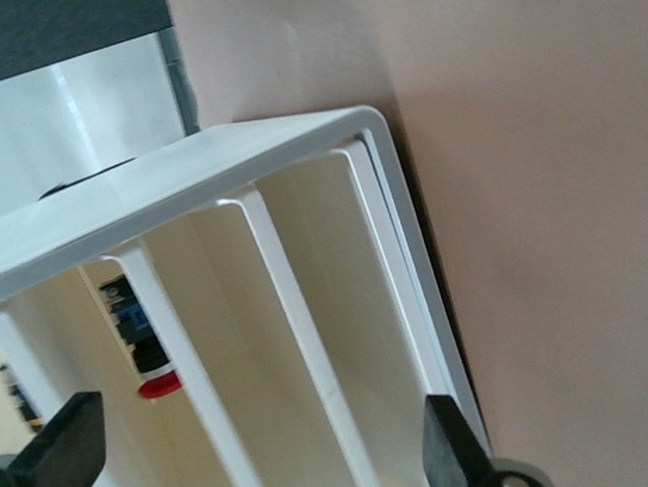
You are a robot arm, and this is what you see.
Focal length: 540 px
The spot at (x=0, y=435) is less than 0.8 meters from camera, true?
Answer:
Yes.
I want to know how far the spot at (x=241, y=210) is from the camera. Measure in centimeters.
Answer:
Around 28.6 centimeters.
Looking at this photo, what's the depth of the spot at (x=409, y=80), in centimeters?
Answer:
Around 27.9 centimeters.
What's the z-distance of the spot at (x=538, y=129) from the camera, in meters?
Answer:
Around 0.218 meters.
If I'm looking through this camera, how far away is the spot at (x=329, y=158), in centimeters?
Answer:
Around 31.7 centimeters.
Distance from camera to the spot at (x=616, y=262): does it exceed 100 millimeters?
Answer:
Yes.
